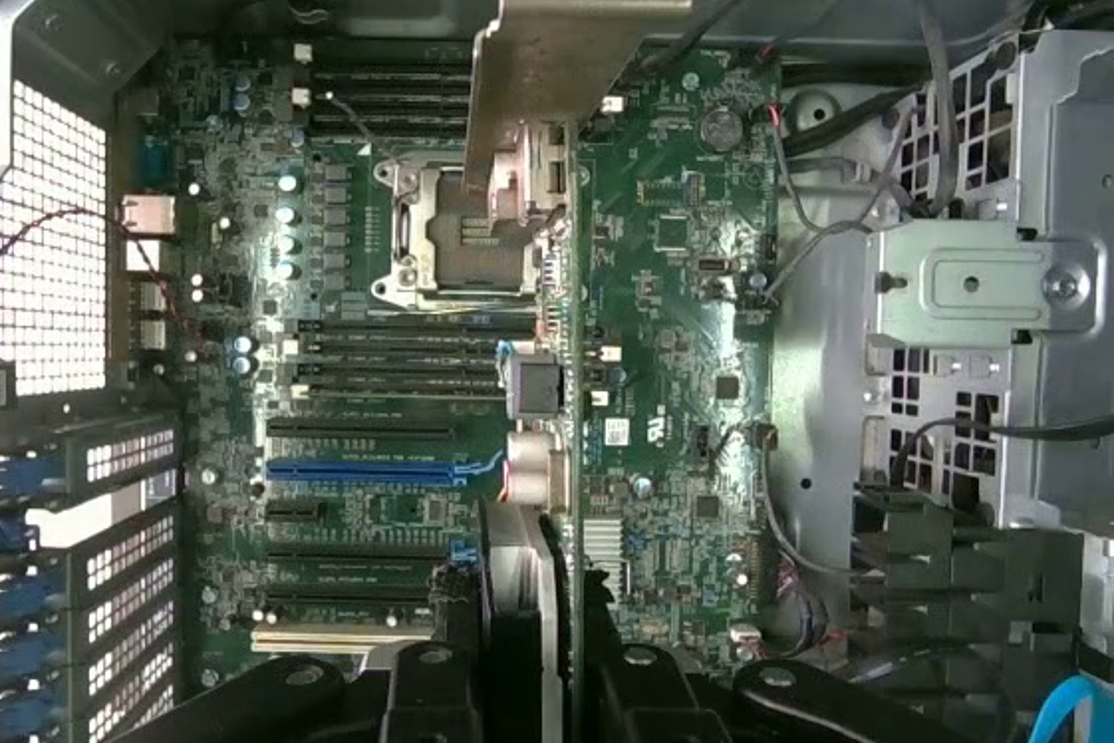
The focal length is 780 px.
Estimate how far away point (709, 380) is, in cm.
38.0
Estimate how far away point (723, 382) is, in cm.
37.8
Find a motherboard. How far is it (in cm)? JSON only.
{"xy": [384, 350], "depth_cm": 37.7}
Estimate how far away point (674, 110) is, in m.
0.376
